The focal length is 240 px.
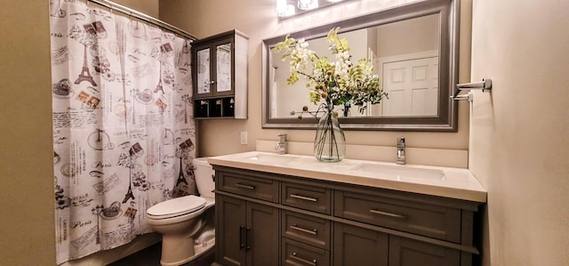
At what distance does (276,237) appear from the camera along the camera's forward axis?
1361mm

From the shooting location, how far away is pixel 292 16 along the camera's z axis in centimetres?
190

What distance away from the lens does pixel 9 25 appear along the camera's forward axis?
1.81 ft

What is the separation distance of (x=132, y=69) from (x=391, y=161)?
2.06 meters

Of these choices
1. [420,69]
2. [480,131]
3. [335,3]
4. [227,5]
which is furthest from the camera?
[227,5]

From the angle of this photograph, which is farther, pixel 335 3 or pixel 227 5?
pixel 227 5

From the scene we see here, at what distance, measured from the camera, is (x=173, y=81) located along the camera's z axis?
221 centimetres

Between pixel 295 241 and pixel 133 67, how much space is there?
5.95ft

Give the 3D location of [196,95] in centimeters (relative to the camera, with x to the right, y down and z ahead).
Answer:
(-88, -37, 235)

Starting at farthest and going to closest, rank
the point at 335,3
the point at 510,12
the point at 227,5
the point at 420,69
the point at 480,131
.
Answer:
the point at 227,5 > the point at 335,3 > the point at 420,69 > the point at 480,131 > the point at 510,12

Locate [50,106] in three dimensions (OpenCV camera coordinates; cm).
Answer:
(-62, -7, 63)

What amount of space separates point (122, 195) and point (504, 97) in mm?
2316

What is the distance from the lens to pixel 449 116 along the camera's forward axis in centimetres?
132

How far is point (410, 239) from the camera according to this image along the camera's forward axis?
99cm

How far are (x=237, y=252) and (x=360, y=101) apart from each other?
1292 mm

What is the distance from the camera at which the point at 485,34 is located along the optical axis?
3.01 ft

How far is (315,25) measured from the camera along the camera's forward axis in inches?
70.7

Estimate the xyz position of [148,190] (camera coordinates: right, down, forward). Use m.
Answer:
(-1.17, 0.49, 2.01)

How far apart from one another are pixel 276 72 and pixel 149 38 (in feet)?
3.69

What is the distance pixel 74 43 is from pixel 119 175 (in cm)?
98

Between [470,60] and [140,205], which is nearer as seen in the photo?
[470,60]

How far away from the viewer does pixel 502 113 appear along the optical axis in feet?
2.28

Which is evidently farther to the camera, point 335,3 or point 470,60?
point 335,3
